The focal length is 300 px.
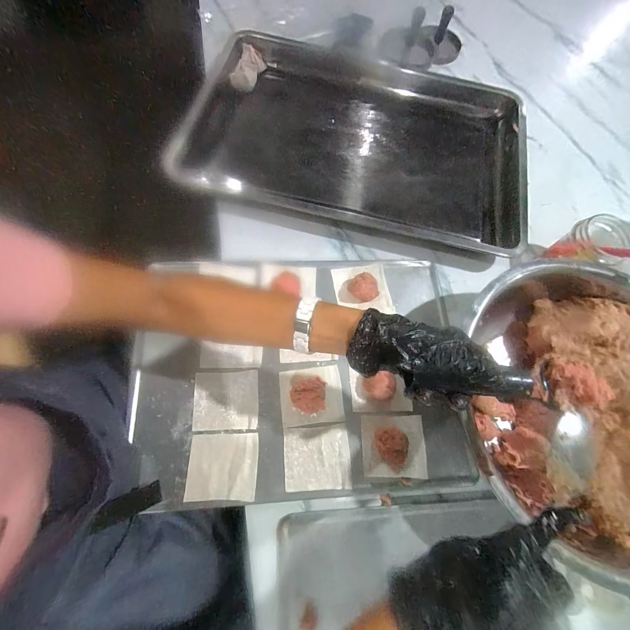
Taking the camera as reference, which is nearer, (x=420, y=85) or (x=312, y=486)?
(x=312, y=486)

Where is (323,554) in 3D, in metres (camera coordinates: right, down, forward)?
(0.011, 0.290, 0.358)

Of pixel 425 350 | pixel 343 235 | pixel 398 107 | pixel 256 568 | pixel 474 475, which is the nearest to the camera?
pixel 425 350

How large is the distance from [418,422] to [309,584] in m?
0.232

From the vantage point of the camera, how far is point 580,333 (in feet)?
1.272

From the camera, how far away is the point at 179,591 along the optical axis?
361 mm

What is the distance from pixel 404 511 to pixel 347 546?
0.265ft

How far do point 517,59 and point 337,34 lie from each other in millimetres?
454

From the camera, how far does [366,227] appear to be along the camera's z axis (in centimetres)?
50.8

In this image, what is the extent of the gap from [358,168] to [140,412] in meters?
0.529

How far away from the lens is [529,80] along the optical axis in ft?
2.445

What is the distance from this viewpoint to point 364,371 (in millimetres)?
258

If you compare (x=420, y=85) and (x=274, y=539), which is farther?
(x=420, y=85)

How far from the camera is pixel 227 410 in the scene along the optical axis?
0.395 metres

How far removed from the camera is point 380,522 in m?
0.366

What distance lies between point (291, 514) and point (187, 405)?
191 mm

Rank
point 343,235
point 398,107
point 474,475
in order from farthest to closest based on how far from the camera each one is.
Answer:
point 398,107, point 343,235, point 474,475

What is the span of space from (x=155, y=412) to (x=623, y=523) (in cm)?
55.9

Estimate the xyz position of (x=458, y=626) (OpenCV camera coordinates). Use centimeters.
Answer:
(10.6, 23.1, 21.8)

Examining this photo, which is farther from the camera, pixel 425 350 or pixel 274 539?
pixel 274 539

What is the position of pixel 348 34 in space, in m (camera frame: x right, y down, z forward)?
(0.073, -0.607, 0.639)

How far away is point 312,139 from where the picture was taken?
560 mm

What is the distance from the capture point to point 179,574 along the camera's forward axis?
0.363m
